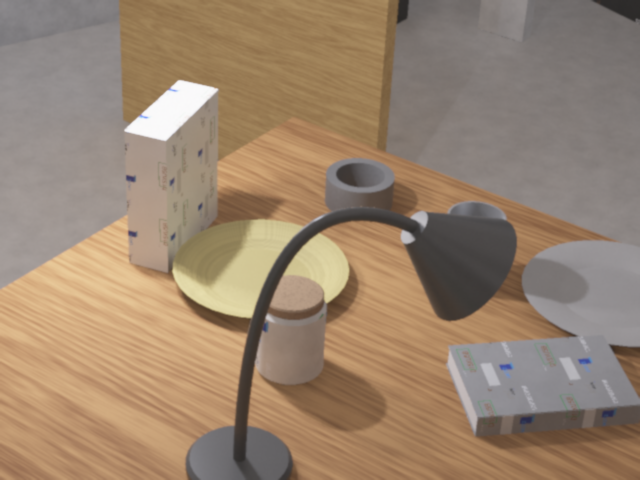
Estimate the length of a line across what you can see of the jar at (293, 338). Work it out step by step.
Physical size: about 13.8 cm
Endpoints: (284, 384), (307, 278)
Size in pixels = sqrt((307 - 284)^2 + (384 - 278)^2) = 108 px
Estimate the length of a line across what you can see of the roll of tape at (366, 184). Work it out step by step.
Physical size: about 10.2 cm
Endpoints: (326, 184), (393, 184)
Size in pixels = 393 - 326 = 67 px
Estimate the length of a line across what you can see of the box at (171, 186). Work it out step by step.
Physical size: about 25.5 cm
Endpoints: (171, 89), (171, 269)
Size in pixels = 269 - 89 = 180 px
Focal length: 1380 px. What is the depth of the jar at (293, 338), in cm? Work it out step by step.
Depth = focal length * physical size / size in pixels = 1380 * 13.8 / 108 = 176.3 cm
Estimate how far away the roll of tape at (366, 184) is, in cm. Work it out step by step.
Depth = focal length * physical size / size in pixels = 1380 * 10.2 / 67 = 210.1 cm
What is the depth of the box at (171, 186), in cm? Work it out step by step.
Depth = focal length * physical size / size in pixels = 1380 * 25.5 / 180 = 195.5 cm
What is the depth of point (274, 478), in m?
1.59
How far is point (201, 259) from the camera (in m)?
1.98
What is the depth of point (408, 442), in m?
1.68
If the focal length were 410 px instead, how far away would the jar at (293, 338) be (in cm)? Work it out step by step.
Depth = focal length * physical size / size in pixels = 410 * 13.8 / 108 = 52.4 cm
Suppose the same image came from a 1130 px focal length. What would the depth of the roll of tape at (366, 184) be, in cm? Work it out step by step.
Depth = focal length * physical size / size in pixels = 1130 * 10.2 / 67 = 172.0 cm
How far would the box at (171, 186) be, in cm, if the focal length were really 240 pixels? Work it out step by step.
Depth = focal length * physical size / size in pixels = 240 * 25.5 / 180 = 34.0 cm
